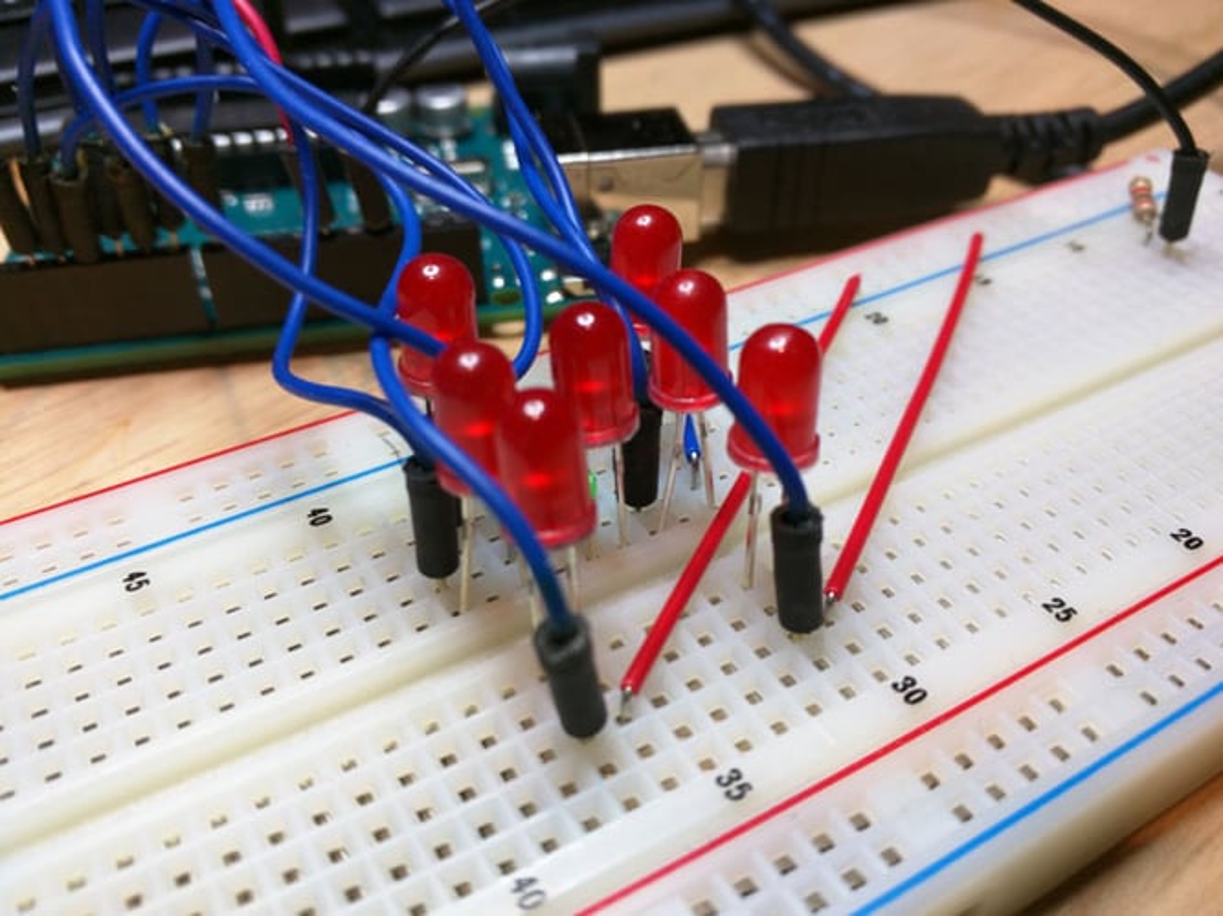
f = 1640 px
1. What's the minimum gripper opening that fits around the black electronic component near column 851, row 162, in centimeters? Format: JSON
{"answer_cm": 1.1}
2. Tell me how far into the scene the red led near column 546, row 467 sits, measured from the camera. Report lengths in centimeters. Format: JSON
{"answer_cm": 9.1}
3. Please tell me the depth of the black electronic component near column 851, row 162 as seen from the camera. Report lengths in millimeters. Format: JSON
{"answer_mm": 140}
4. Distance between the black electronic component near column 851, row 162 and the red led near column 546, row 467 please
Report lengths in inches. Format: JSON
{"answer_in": 2.4}
